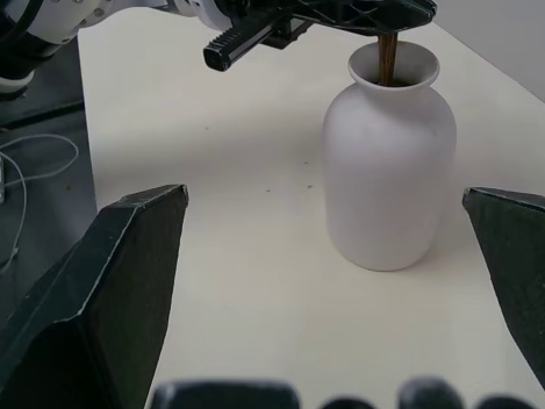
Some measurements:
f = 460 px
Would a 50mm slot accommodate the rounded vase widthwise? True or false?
false

